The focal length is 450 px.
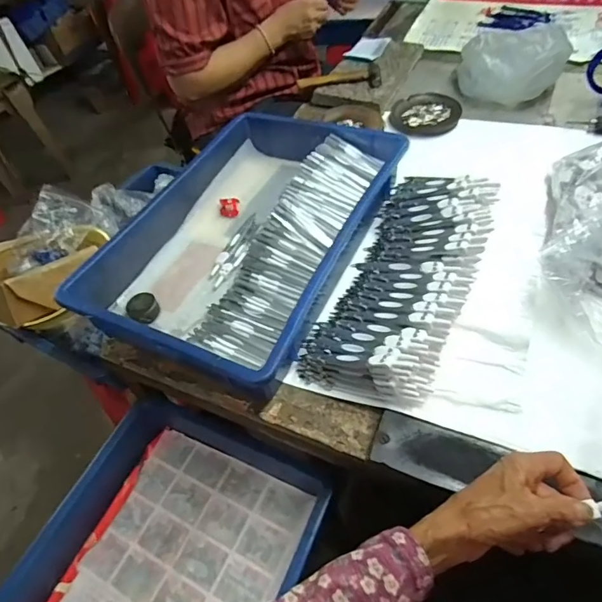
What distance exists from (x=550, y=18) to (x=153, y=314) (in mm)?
1163

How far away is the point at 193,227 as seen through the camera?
2.191ft

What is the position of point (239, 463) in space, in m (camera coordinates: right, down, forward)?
(-0.084, 0.221, 0.612)

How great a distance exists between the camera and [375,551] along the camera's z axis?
12.45 inches

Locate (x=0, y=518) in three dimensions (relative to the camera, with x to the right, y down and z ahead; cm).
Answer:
(-77.2, 56.0, 115.7)

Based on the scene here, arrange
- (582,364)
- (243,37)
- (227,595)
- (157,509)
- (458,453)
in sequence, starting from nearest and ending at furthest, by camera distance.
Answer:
(458,453) → (582,364) → (227,595) → (157,509) → (243,37)

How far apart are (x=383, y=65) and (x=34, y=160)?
186.4cm

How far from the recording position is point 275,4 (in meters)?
1.01

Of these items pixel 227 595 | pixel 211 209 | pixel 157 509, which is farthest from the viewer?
pixel 211 209

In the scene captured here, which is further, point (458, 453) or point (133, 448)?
point (133, 448)

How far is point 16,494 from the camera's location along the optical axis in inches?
46.54

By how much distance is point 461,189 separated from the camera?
1.901 ft

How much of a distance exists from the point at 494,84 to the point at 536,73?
6.7 centimetres

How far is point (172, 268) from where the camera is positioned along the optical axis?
0.62 m

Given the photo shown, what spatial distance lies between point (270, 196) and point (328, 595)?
1.802 ft

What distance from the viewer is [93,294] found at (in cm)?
55.3

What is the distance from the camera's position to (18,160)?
2.08 metres

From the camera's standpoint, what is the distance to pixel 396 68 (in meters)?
0.91

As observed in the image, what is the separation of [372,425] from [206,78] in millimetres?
872

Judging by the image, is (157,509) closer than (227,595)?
No

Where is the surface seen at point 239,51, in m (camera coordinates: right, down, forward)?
(-0.138, -0.556, 1.001)

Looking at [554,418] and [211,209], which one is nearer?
[554,418]

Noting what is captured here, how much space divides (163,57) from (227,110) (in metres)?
0.18
